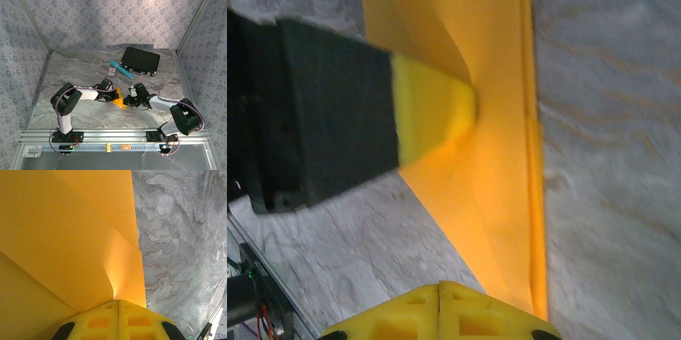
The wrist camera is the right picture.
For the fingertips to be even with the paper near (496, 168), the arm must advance 1.5 inches.
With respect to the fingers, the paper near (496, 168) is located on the right.
